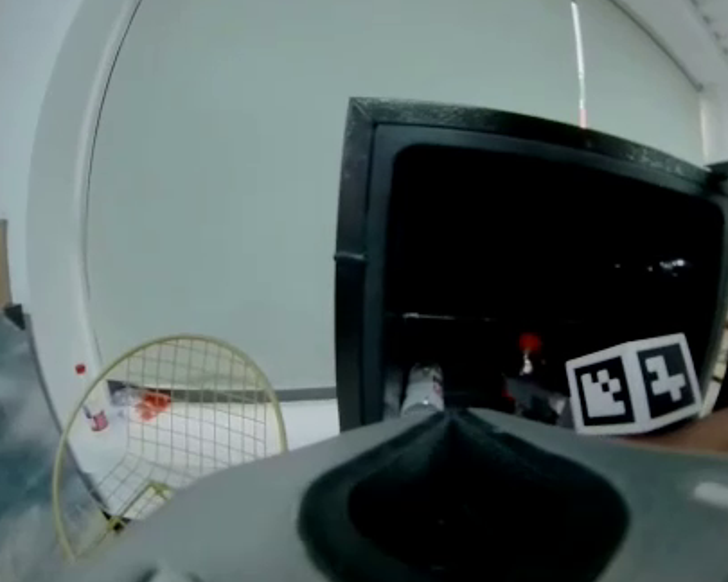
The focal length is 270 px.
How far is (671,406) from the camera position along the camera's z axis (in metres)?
0.097

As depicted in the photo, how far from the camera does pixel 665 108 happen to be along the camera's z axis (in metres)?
0.777

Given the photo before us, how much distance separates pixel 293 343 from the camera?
81.4cm

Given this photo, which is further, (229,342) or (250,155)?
(229,342)

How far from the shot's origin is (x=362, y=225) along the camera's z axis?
0.180 meters

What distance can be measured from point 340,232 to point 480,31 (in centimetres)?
107.1

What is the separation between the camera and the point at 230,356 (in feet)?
2.616

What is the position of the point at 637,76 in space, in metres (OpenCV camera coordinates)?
(1.406, -1.223, 0.726)

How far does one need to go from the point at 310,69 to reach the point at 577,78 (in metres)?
1.088

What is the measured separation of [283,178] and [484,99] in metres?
0.690

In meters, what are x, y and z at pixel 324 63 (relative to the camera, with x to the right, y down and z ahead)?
(-0.153, -0.646, 0.660)

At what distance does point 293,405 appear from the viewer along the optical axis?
0.843 metres

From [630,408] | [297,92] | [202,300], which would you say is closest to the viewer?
[630,408]

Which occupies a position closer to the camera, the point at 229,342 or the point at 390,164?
the point at 390,164

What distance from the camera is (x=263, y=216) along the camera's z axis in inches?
29.00

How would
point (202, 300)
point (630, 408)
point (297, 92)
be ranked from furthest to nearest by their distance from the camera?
point (202, 300), point (297, 92), point (630, 408)

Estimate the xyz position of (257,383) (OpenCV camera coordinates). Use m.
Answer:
(-0.328, 0.277, 0.820)

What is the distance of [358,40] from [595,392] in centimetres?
99.3

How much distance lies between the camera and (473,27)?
65.4 centimetres

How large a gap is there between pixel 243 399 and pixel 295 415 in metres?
0.174

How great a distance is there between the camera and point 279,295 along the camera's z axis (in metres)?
0.783

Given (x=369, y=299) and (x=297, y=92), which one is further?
(x=297, y=92)

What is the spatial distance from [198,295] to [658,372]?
93.2 centimetres
